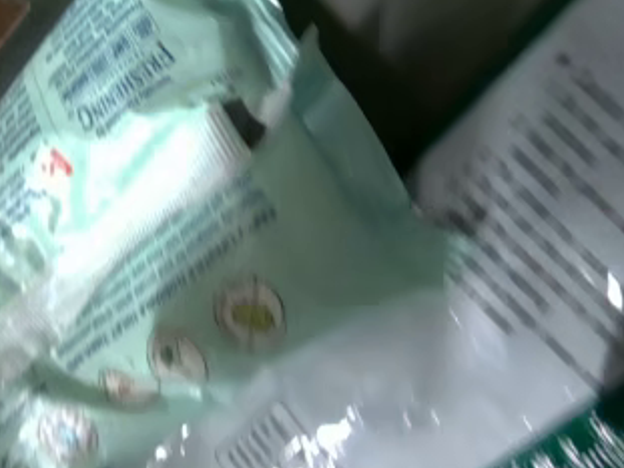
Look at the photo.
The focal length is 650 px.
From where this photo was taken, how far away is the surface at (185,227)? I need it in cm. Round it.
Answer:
11 cm
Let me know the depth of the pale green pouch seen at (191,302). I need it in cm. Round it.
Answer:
12 cm
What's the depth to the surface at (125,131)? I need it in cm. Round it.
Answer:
11 cm
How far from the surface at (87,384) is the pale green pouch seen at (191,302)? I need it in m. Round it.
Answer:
0.03 m
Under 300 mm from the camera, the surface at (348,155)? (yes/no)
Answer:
yes
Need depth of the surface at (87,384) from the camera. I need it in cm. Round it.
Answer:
13 cm
